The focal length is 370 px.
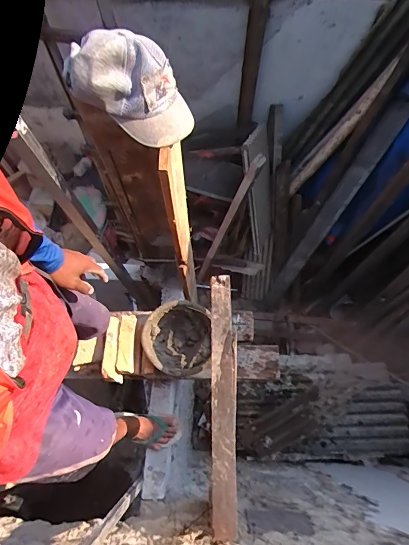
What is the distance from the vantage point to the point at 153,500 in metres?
1.24

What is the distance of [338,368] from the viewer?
249.5 cm

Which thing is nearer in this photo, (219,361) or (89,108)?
(89,108)

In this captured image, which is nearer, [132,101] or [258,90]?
[132,101]

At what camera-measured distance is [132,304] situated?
1.81 meters

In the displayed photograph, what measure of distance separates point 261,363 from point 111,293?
33.04 inches

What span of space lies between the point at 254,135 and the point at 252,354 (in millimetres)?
1716

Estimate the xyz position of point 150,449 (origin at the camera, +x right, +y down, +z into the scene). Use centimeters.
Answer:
(-18.8, 61.1, 127.9)

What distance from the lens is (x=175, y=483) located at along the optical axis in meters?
1.52

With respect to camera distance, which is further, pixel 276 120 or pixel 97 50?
pixel 276 120

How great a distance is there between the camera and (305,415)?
2.42m

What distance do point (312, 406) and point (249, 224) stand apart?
4.460 feet

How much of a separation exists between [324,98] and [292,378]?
1.87 meters

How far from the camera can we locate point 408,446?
7.830 ft

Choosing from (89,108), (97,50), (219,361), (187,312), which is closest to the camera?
(97,50)

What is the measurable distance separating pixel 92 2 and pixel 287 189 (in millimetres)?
1571

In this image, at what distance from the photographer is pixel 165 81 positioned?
0.70 m

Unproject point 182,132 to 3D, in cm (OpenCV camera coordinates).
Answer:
(-4.4, -27.9, 73.5)

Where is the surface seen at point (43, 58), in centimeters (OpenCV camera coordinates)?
(-105.4, -139.5, 241.3)

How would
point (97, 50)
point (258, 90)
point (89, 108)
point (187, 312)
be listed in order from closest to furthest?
point (97, 50) < point (89, 108) < point (187, 312) < point (258, 90)

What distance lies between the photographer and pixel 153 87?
68.0 centimetres

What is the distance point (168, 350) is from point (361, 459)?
1.85 meters

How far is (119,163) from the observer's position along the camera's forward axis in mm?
943
